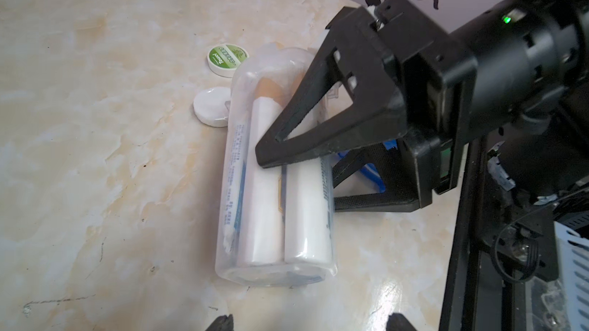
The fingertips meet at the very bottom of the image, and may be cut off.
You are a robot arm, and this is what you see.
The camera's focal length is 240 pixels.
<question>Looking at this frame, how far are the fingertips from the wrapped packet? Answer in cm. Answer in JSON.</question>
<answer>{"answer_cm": 8.1}</answer>
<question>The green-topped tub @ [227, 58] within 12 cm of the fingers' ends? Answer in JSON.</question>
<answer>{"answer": false}</answer>
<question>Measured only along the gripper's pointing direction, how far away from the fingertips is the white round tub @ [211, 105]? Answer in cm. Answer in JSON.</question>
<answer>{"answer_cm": 18.1}</answer>
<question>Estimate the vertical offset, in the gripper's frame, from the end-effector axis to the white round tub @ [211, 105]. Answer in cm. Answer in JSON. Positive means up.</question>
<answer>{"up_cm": 5.3}</answer>
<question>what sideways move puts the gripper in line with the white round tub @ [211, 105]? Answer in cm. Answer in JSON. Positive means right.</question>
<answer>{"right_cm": -9.2}</answer>
